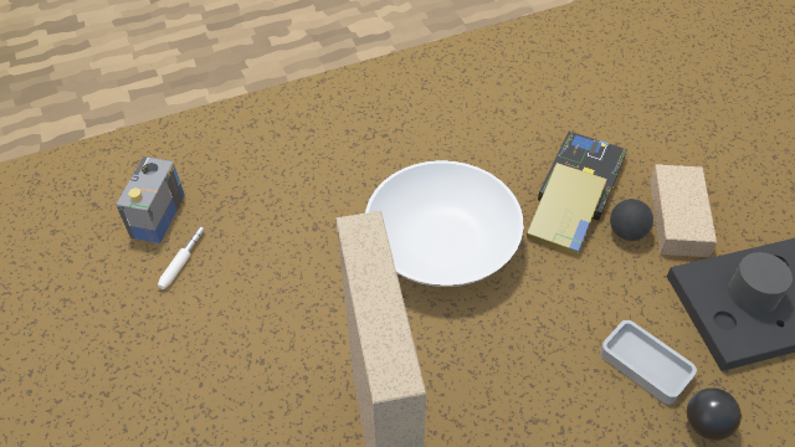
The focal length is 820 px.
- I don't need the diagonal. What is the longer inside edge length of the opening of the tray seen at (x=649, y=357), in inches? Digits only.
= 2.6
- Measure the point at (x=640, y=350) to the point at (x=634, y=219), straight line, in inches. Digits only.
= 4.8
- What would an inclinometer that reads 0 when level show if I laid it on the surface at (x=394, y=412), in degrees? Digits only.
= 90
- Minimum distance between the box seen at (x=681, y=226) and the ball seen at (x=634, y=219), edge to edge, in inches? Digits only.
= 0.3
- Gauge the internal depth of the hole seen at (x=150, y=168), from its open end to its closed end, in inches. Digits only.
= 0.4
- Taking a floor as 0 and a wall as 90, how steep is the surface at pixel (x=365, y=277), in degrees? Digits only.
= 0
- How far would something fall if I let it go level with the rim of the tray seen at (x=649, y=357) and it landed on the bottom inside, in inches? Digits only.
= 0.4
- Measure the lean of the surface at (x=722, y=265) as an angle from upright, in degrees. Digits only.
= 90
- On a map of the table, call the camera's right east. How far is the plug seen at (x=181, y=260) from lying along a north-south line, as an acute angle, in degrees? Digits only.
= 23
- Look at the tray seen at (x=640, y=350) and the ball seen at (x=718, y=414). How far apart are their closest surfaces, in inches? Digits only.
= 0.4
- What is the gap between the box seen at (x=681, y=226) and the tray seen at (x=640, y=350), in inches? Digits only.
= 3.5
